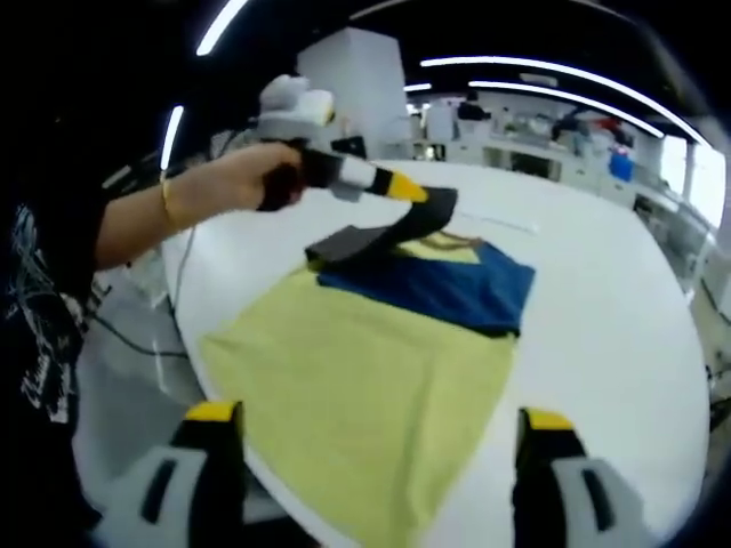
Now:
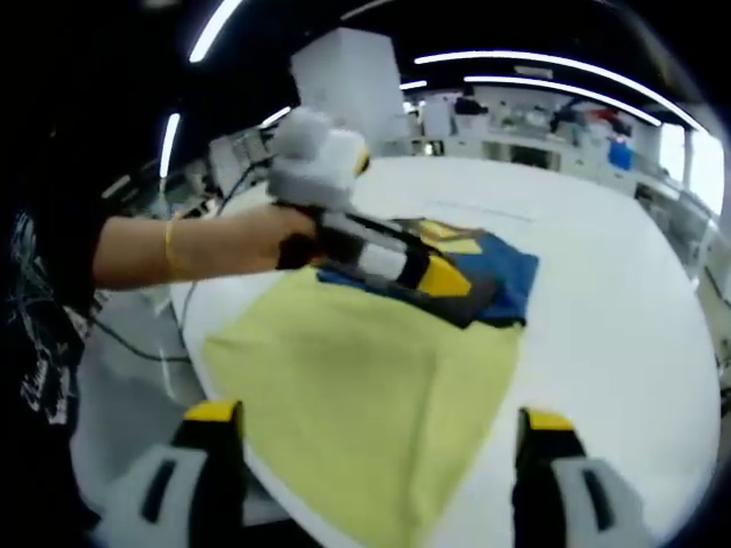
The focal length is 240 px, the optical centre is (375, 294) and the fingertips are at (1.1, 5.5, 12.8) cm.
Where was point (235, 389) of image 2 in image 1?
[234, 390]
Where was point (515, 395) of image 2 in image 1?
[508, 402]
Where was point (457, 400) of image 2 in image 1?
[452, 404]
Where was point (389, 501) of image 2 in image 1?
[386, 500]
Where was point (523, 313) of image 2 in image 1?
[518, 324]
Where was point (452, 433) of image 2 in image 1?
[447, 436]
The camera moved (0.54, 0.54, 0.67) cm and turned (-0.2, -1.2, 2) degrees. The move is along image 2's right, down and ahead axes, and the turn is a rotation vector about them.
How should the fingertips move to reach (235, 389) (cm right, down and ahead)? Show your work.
Same point in image 1: (234, 390)
Lens distortion: too large to triangulate
Depth by eye: about 22.7 cm
Right of the camera: about -16.1 cm
Down from the camera: about 11.0 cm
From the fingertips = (right, down, depth) - fingertips = (-16.1, 11.0, 22.7) - (1.1, 5.5, 12.8) = (-17.2, 5.5, 9.9) cm
Between the fingers? no
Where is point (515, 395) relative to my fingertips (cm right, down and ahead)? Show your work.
Same point in image 1: (508, 402)
Lens distortion: too large to triangulate
Depth by eye: about 17.0 cm
Right of the camera: about 12.2 cm
Down from the camera: about 8.8 cm
From the fingertips = (right, down, depth) - fingertips = (12.2, 8.8, 17.0) - (1.1, 5.5, 12.8) = (11.1, 3.3, 4.2) cm
Between the fingers? no
